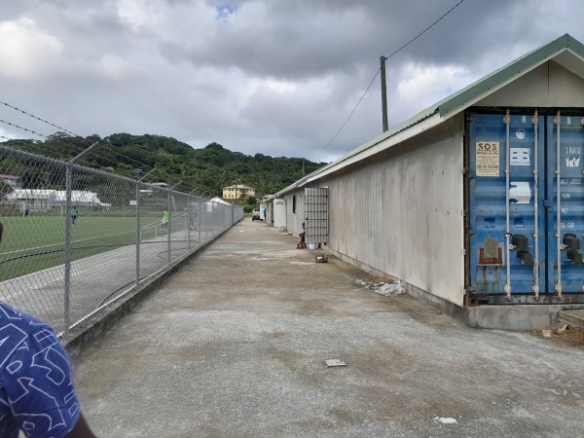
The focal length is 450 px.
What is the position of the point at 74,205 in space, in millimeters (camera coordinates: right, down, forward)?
(-2401, -145, 4930)

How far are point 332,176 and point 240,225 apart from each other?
26.1m

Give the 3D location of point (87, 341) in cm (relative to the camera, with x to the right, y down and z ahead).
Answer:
(-226, 135, 493)

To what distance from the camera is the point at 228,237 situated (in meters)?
23.8

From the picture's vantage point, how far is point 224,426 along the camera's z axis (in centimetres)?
322

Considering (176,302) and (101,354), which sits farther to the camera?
(176,302)

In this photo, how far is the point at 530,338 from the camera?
555cm

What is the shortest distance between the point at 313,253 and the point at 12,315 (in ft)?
46.7

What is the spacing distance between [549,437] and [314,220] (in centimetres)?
1245

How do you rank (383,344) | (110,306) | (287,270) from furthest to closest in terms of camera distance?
(287,270)
(110,306)
(383,344)

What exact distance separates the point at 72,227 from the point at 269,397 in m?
2.89

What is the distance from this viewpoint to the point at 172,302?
289 inches

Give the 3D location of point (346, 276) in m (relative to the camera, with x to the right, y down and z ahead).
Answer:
(1.24, 1.33, 10.23)

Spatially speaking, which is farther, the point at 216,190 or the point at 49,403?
the point at 216,190

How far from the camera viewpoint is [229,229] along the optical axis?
1245 inches

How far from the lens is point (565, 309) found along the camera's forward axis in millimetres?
5953

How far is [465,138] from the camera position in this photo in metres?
6.00

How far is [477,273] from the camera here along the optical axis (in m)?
6.02

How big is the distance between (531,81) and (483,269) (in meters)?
2.64

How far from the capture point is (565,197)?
6.12m

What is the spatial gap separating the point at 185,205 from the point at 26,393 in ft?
40.9

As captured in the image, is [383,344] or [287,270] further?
[287,270]

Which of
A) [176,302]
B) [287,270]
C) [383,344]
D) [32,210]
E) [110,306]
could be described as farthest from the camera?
[287,270]
